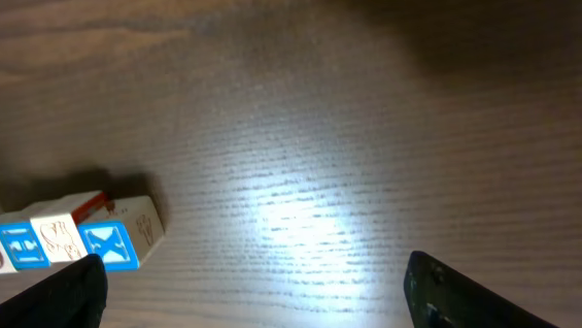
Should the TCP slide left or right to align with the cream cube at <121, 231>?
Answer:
Left, judging by the image.
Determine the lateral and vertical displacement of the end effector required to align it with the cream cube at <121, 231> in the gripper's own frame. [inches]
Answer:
It's 2.6 inches to the left and 1.3 inches down.
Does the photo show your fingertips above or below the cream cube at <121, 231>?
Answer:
The fingertips appear below the cream cube at <121, 231> in the photo.
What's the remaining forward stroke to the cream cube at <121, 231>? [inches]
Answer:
2.7 inches.
